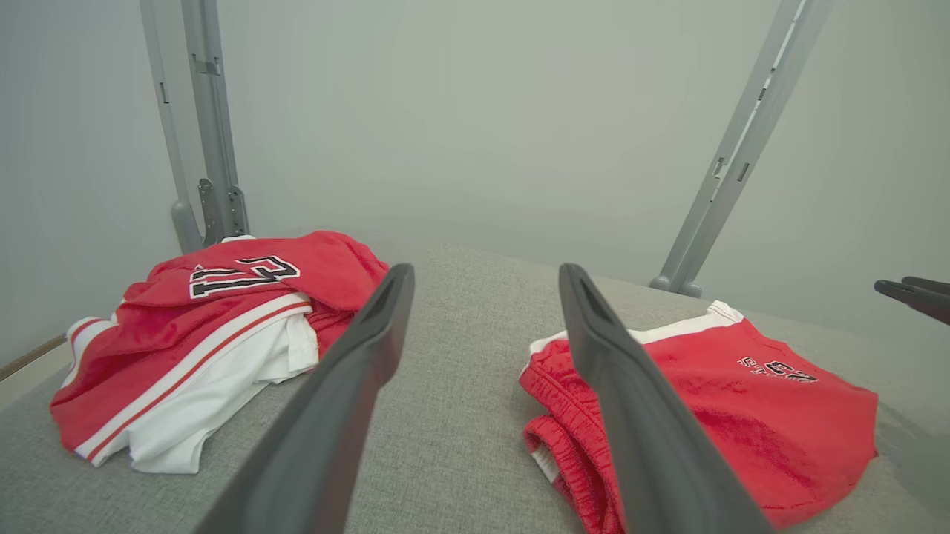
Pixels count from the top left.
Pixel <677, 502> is 6.6 inches above the table.
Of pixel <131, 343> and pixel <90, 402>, pixel <90, 402> is lower.
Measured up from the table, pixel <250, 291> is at 2.0 inches.
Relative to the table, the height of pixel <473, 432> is 0.0 inches.
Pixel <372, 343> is 6.4 inches above the table.
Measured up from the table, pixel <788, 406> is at 1.4 inches.
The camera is 8.7 inches above the table.
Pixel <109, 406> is 0.6 inches above the table.
